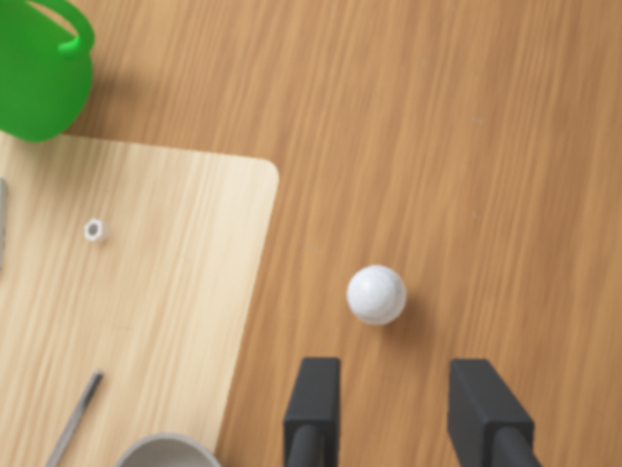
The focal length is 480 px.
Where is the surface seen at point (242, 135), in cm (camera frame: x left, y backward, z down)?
(4.0, -30.3, -5.9)

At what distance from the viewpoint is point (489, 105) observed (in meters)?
0.248

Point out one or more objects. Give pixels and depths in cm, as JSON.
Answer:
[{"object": "ball", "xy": [377, 296], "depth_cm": 22.0}, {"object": "nut", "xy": [94, 227], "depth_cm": 32.8}]

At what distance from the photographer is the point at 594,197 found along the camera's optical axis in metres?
0.219

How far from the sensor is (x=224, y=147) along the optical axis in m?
0.306

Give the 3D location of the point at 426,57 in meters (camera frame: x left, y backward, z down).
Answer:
(-0.065, -0.267, -0.097)

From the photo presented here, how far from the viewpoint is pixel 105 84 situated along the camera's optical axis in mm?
355

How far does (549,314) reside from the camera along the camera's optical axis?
0.216 meters

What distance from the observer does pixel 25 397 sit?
325mm

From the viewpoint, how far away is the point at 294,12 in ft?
1.007

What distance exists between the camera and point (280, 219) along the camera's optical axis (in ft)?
0.921
